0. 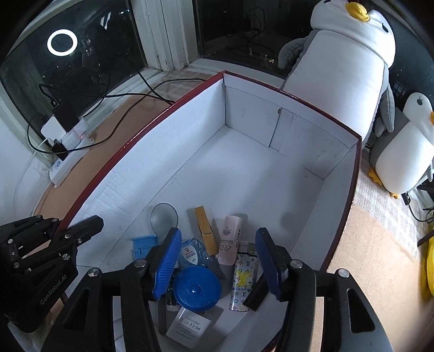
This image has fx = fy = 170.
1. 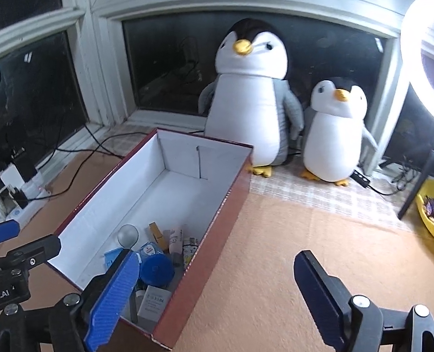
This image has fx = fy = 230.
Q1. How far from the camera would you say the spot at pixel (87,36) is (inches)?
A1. roughly 18.5 in

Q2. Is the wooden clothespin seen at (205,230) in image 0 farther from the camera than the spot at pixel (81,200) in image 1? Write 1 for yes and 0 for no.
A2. 0

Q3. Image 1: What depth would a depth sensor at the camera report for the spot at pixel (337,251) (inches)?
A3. roughly 13.3 in

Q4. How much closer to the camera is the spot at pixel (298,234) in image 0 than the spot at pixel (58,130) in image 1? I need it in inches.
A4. 13.9 in

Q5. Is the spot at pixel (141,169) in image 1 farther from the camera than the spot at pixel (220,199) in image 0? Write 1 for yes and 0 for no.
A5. 1

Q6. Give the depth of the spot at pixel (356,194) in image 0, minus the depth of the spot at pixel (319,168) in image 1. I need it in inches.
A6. -9.0 in

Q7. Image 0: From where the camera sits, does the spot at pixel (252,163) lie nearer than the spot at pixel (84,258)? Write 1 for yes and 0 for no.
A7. 0

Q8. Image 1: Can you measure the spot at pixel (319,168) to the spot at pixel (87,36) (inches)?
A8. roughly 25.7 in

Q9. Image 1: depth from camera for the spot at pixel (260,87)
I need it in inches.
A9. roughly 15.2 in

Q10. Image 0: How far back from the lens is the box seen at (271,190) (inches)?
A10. roughly 8.5 in

